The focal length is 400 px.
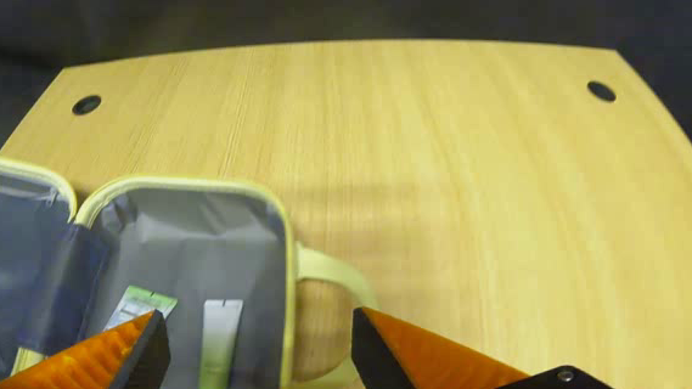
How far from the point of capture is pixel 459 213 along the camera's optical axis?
41.4cm

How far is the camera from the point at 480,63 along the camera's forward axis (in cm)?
55.6

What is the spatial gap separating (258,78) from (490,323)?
46.8 cm

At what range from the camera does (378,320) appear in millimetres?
145

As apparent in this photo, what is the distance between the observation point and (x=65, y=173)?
41.7 centimetres

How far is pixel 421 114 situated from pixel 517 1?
11.42 inches

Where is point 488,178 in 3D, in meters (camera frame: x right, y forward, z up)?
(0.171, 0.443, 0.018)

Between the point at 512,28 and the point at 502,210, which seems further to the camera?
the point at 512,28

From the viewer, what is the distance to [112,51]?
53.2 centimetres

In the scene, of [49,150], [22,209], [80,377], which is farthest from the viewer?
[49,150]

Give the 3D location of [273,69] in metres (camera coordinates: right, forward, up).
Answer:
(-0.103, 0.547, 0.210)

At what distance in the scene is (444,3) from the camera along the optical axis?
1.697 feet

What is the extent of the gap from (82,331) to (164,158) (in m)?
0.260

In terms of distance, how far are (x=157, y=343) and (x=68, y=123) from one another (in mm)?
527

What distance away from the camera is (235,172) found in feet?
1.435

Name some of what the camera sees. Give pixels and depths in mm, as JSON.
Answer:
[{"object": "table", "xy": [440, 192], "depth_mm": 430}]

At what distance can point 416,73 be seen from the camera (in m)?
0.538

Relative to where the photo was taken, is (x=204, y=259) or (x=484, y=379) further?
(x=204, y=259)
